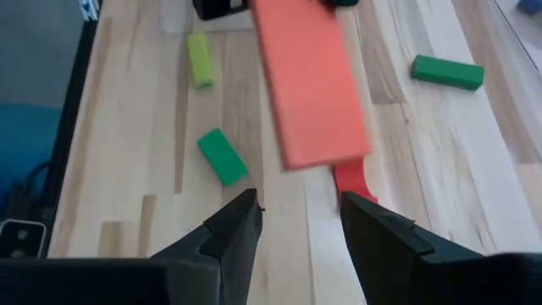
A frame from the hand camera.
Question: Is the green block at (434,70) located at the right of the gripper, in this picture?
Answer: yes

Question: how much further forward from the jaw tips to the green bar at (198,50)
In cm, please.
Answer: 27.5 cm

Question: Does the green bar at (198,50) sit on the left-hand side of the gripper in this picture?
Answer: yes

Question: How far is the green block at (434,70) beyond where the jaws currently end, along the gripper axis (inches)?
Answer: 9.1 in

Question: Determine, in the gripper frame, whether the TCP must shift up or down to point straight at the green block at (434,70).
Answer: up

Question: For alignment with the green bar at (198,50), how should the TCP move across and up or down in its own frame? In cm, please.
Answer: left by 10.9 cm; up by 5.6 cm

